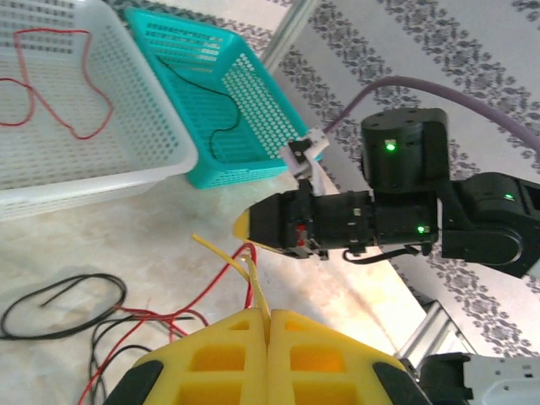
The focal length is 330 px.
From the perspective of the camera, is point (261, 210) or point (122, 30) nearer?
point (261, 210)

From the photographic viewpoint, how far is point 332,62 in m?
0.792

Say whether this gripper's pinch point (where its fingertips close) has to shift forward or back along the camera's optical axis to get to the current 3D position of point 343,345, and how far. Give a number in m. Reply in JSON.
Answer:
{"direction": "back", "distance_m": 0.023}

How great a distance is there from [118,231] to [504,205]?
0.419 meters

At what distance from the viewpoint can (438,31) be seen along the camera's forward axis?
629 mm

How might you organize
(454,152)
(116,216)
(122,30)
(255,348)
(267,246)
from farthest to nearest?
1. (454,152)
2. (122,30)
3. (116,216)
4. (267,246)
5. (255,348)

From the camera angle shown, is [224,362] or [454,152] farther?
[454,152]

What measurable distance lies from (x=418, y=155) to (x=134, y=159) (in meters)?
0.395

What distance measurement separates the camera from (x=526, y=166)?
580mm

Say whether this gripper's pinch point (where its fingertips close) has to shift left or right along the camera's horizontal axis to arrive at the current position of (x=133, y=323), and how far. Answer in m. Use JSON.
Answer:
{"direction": "left", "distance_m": 0.152}

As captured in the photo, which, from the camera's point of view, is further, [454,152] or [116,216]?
[454,152]

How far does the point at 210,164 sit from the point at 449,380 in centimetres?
40.7

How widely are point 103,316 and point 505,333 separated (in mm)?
734

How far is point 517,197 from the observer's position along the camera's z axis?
0.265 metres

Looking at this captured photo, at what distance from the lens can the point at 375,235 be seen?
0.311 metres

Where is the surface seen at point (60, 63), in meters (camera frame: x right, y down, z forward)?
(-0.330, -0.229, 0.530)

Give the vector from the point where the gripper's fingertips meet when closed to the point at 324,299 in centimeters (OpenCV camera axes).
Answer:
(10.1, 12.6, 46.7)

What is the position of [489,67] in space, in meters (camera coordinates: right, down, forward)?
(0.403, -0.245, 0.586)

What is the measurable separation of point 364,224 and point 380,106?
51.5 cm

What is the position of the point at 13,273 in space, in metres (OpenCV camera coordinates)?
(-0.265, 0.072, 0.347)

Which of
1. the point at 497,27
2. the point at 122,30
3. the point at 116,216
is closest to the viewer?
the point at 116,216

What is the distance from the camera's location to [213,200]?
1.811 ft

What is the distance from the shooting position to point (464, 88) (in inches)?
24.36

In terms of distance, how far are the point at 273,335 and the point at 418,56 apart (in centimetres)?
73.9

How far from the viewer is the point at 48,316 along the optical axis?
0.342m

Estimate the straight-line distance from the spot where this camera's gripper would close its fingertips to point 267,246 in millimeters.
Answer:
243

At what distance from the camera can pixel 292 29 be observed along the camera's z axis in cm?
82.1
